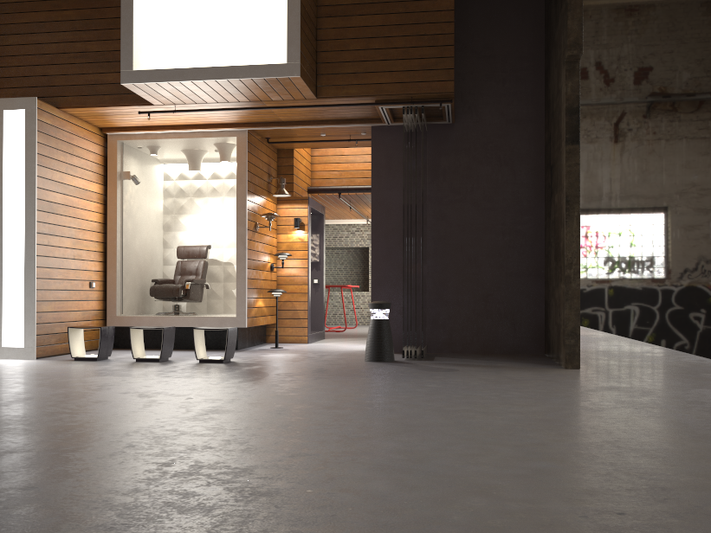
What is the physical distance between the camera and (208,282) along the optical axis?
40.0 ft

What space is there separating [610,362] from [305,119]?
486 cm

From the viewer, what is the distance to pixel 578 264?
314 inches

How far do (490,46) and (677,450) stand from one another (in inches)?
294

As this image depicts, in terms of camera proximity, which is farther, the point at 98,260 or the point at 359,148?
the point at 359,148

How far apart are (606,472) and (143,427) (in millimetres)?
2511

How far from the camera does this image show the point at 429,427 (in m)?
4.37

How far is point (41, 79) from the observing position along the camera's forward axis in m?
9.53

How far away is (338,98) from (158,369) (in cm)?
375

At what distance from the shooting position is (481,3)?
33.5 feet

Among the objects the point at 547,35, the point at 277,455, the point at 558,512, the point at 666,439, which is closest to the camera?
the point at 558,512

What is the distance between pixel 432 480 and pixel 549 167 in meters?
7.01

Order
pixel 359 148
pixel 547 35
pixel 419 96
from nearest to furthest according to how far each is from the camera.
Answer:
pixel 419 96 → pixel 547 35 → pixel 359 148

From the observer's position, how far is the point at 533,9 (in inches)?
399

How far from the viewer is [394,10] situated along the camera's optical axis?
8.95m

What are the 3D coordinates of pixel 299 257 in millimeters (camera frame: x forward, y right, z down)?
(12045, -885, -141)

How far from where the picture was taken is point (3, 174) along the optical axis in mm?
9031

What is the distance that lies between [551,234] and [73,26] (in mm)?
6376

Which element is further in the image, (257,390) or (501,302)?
(501,302)

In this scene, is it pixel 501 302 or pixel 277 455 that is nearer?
pixel 277 455

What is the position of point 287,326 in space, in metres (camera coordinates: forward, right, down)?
(12.02, -1.06, 0.95)

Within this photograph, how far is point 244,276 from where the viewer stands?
10.4 metres

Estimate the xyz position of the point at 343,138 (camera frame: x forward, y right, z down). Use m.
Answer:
(11.27, -0.18, -1.87)
